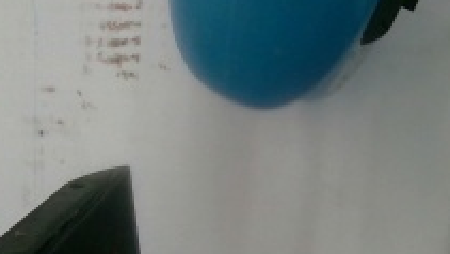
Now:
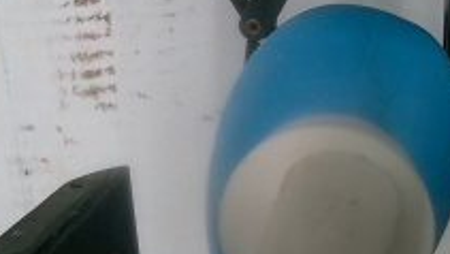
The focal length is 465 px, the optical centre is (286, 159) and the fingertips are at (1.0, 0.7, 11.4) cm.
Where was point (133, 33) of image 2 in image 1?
[162, 7]
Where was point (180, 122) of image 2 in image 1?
[195, 96]
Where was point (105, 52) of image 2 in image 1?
[133, 23]
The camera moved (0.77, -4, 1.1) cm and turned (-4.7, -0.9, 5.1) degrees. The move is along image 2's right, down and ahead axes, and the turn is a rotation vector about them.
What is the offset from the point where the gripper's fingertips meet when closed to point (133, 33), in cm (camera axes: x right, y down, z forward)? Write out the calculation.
In image 1: (162, 7)
Lens distortion: small
Corrected for the turn = (162, 7) rotated by (4.7, 0.9, -5.1) degrees = (151, -24)
Shift in y = -24 - 33 = -57 px
Pixels from centre = -24 - 159 = -183 px
Depth = (focal length × move down - pixels from centre × move ahead) / shift = (465 × (-4) - (-183) × 1.1) / (-57) = (-1860 - (-201.3)) / (-57) = -1658.7 / (-57) = 29.1 cm
Right of the camera = (x - centre x) × depth / focal length = (133 - 286) × 29.1 / 465 = -9.6 cm
Down from the camera = (y - centre y) × depth / focal length = (33 - 159) × 29.1 / 465 = -7.9 cm
Offset = (right, down, depth) - fingertips = (-9.6, -7.9, 29.1) - (1.0, 0.7, 11.4) = (-10.6, -8.6, 17.7) cm
Between the fingers? no
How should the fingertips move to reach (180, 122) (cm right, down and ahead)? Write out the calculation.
In image 1: (195, 96)
Lens distortion: small
Corrected for the turn = (195, 96) rotated by (4.7, 0.9, -5.1) degrees = (194, 65)
Shift in y = 65 - 122 = -57 px
Pixels from centre = 65 - 159 = -94 px
Depth = (focal length × move down - pixels from centre × move ahead) / shift = (465 × (-4) - (-94) × 1.1) / (-57) = (-1860 - (-103.4)) / (-57) = -1756.6 / (-57) = 30.8 cm
Right of the camera = (x - centre x) × depth / focal length = (180 - 286) × 30.8 / 465 = -7.0 cm
Down from the camera = (y - centre y) × depth / focal length = (122 - 159) × 30.8 / 465 = -2.5 cm
Offset = (right, down, depth) - fingertips = (-7.0, -2.5, 30.8) - (1.0, 0.7, 11.4) = (-8.0, -3.2, 19.4) cm
Between the fingers? no
